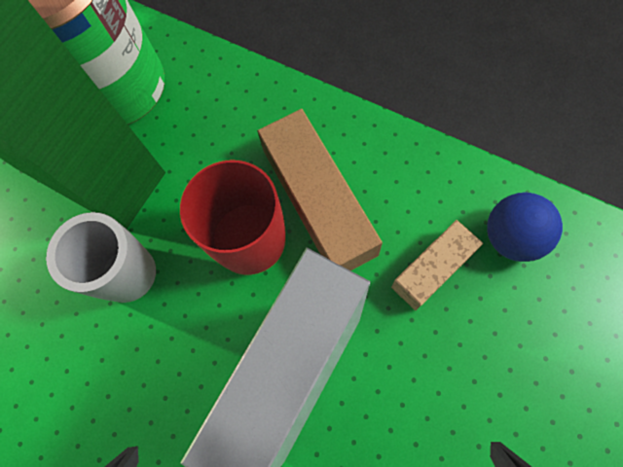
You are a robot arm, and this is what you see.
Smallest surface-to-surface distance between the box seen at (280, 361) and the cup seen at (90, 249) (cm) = 9.8 cm
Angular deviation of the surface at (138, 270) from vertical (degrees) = 3 degrees
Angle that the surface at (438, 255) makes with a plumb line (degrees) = 90 degrees
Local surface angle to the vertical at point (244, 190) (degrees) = 3 degrees
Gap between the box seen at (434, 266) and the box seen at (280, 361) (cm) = 3.0 cm
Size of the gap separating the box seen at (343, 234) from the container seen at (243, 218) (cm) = 1.1 cm
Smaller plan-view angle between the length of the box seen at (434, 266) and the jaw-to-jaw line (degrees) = 43 degrees
